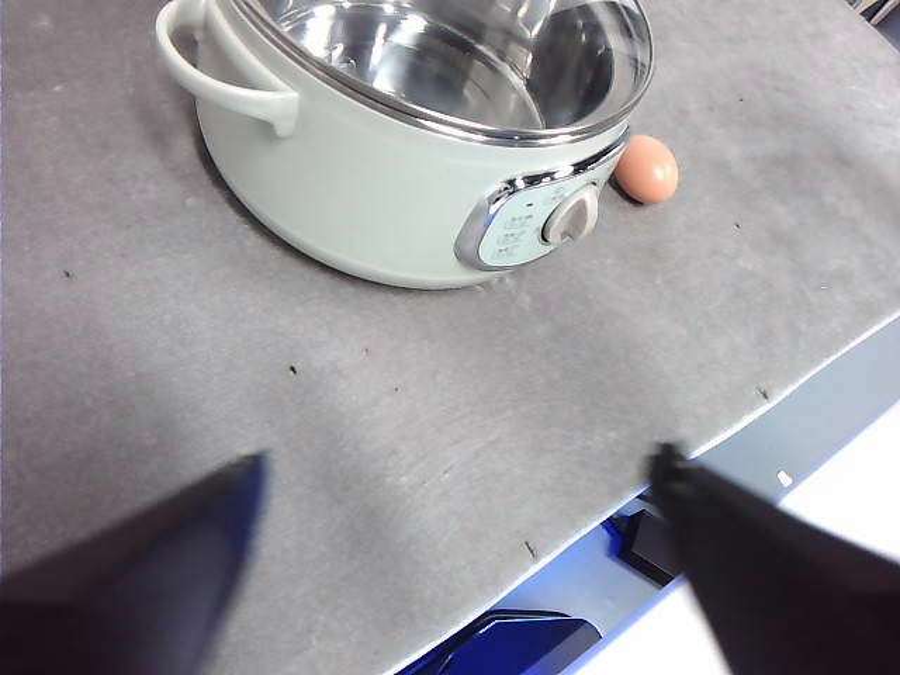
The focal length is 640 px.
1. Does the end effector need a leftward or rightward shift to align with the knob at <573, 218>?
right
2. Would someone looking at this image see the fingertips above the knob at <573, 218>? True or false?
False.
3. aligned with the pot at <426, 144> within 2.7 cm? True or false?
False.
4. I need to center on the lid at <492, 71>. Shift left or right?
right
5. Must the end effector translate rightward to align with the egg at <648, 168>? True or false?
True.
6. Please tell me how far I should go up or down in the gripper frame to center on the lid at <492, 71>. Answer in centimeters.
9.1 up
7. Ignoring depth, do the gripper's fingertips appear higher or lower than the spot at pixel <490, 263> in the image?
Lower.
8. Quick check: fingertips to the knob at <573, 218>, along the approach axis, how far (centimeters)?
23.3
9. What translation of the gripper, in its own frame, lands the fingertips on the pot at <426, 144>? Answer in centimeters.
1.5 left, 5.3 up and 17.6 forward
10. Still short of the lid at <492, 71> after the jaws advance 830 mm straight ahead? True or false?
False.
